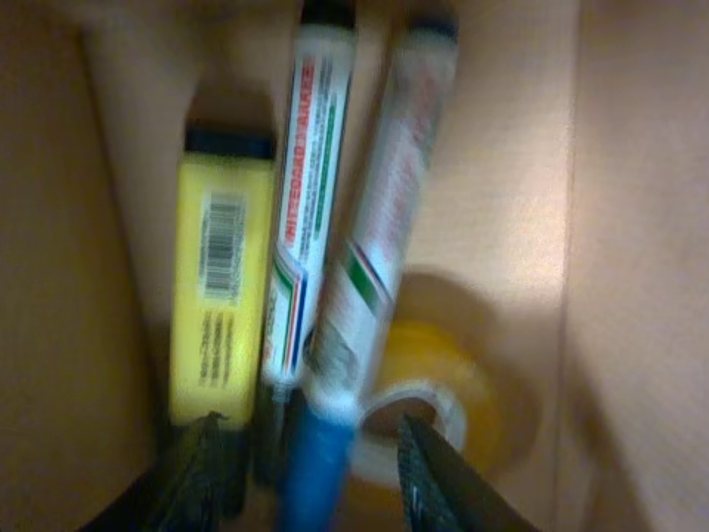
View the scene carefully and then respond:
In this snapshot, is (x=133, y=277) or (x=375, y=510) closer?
(x=133, y=277)

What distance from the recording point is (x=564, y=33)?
0.432 ft

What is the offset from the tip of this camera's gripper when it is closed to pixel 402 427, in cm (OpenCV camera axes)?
(1.7, -0.4, -0.4)

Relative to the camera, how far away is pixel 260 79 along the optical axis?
128 millimetres

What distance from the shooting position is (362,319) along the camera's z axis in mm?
127

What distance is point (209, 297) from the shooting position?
127 mm

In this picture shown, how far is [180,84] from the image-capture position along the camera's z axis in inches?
4.98

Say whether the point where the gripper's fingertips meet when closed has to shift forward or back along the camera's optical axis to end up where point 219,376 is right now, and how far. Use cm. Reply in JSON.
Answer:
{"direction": "forward", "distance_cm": 3.8}

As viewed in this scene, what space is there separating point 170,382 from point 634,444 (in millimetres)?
126

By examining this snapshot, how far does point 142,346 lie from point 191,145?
0.206 ft

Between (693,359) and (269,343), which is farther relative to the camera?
(269,343)

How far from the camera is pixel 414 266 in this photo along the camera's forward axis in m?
0.147

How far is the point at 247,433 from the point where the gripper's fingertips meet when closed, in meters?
0.054

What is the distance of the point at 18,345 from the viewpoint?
0.083 meters

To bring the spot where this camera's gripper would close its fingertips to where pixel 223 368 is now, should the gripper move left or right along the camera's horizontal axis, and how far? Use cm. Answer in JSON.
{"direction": "left", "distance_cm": 2.8}

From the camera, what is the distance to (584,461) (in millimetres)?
157

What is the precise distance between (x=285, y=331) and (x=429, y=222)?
0.172 feet

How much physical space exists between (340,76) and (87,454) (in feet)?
0.353

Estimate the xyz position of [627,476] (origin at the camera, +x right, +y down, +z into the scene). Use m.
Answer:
(0.073, 0.057, 0.136)

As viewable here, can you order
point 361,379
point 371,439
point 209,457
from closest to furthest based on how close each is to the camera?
1. point 209,457
2. point 361,379
3. point 371,439

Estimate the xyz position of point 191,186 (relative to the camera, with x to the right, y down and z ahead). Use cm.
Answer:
(-4.2, -2.0, 12.0)

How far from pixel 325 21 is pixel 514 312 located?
100mm

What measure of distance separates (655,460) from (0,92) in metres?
0.166

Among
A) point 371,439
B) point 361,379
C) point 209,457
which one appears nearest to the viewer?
point 209,457

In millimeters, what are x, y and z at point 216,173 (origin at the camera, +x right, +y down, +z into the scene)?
(-35, -24, 119)

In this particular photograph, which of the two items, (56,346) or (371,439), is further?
(371,439)

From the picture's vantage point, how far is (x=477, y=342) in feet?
0.509
